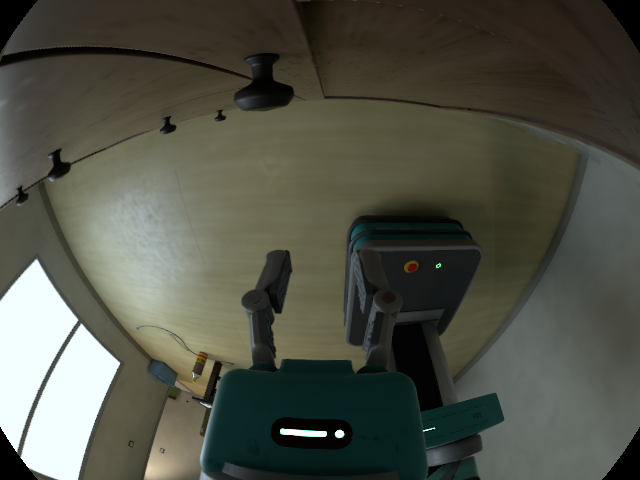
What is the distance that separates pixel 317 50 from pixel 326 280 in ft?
3.323

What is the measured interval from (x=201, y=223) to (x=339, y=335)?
1.041 meters

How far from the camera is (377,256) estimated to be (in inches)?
4.51

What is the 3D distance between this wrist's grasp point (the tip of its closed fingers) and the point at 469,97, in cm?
33.1

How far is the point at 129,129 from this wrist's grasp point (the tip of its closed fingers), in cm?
44.0

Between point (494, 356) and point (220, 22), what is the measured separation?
2.304 meters

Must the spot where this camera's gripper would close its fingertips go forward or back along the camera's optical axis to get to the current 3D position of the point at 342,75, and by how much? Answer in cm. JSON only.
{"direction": "forward", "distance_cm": 8.4}

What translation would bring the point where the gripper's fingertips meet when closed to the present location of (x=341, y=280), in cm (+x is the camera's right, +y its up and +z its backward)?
(10.3, -17.9, -94.6)

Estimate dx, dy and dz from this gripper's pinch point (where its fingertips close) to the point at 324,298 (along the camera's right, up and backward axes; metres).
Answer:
(0.022, -0.289, -1.021)

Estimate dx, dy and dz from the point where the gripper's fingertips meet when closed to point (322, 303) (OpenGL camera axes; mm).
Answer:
(12, -323, -1044)

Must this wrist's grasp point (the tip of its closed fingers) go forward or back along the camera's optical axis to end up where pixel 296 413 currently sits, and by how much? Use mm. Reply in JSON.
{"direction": "back", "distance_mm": 76}

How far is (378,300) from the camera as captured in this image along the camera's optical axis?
89 millimetres

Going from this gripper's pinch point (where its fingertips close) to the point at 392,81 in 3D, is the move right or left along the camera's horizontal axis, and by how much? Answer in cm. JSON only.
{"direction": "right", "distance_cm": 9.0}

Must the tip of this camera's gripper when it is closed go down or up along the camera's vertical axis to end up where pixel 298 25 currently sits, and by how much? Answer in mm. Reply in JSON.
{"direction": "up", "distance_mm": 93}

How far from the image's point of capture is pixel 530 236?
0.879 m

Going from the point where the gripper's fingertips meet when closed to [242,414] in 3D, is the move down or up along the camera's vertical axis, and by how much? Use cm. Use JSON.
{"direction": "down", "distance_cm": 2.7}

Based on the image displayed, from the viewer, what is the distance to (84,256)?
111.1 centimetres

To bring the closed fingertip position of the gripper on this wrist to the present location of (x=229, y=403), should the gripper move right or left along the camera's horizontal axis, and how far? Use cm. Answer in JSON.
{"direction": "left", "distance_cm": 2.5}

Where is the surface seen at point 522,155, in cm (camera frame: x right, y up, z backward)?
(90.9, 37.9, -65.7)

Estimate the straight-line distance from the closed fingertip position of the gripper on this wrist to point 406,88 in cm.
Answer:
32.1
